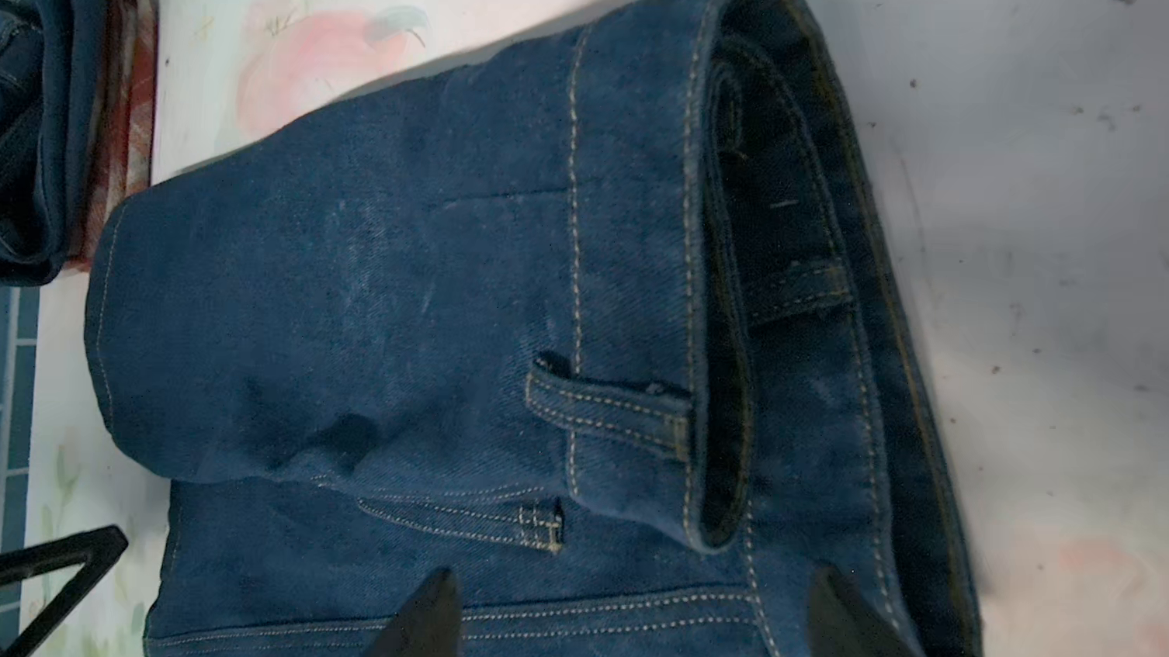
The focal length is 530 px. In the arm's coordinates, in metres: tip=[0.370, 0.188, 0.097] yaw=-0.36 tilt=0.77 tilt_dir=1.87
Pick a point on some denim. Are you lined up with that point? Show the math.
Denim: at (505, 330)
Where the gripper would land if it went straight down: (693, 536)
Gap right in the image ~ -0.069 m
Gap up in the image ~ 0.047 m
Image right, in the arm's axes = (cos(yaw), sin(yaw)) = (cos(-0.36), sin(-0.36)) = (0.936, -0.352)
Image up, in the arm's axes = (-sin(yaw), cos(yaw)) = (0.352, 0.936)
Move = gap right * image right + gap up * image up = -0.069 * (0.936, -0.352) + 0.047 * (0.352, 0.936) = (-0.048, 0.068) m
New position = tip + move = (0.370, 0.188) + (-0.048, 0.068) = (0.322, 0.256) m
Distance to move = sqrt((-0.048)**2 + 0.068**2) = 0.083 m
Lined up (within 0.02 m)? 0.083 >= 0.02, so no
